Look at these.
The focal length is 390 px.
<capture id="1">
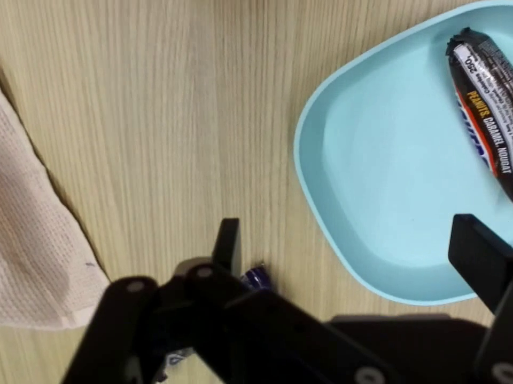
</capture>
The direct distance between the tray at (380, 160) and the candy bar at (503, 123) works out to 8.0 centimeters.
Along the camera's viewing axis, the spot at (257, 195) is 31.1 centimeters out.
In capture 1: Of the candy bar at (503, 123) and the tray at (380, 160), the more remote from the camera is the tray.
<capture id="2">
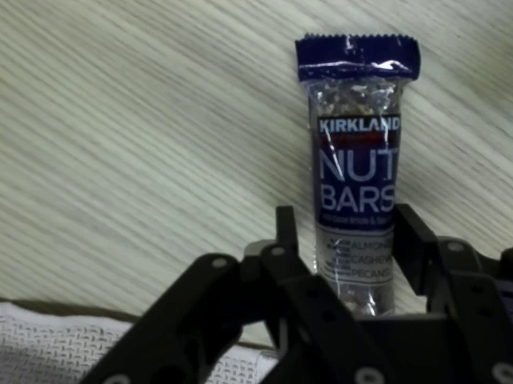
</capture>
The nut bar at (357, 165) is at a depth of 14.1 centimeters.
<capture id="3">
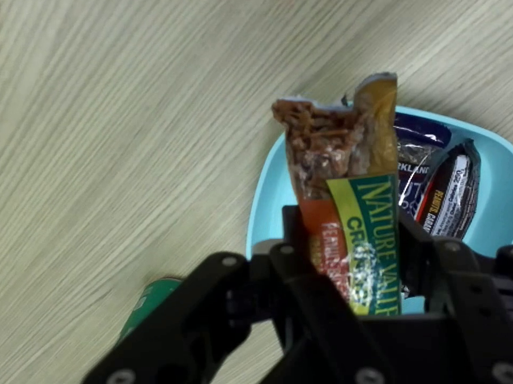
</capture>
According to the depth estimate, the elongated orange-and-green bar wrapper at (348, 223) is 14.2 centimeters from the camera.
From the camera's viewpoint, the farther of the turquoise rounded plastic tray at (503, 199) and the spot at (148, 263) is the spot at (148, 263).
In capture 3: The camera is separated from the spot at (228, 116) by 28.1 centimeters.
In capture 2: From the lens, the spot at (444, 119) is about 15.9 centimeters away.
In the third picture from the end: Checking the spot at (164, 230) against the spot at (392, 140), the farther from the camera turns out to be the spot at (164, 230).
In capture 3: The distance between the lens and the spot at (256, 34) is 25.4 centimeters.
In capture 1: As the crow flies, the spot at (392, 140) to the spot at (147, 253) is 22.7 centimeters.
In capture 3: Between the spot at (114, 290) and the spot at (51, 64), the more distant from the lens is the spot at (114, 290).
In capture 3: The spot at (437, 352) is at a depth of 8.3 centimeters.
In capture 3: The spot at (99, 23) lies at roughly 26.3 centimeters from the camera.
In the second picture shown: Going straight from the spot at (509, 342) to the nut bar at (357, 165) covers 7.8 centimeters.
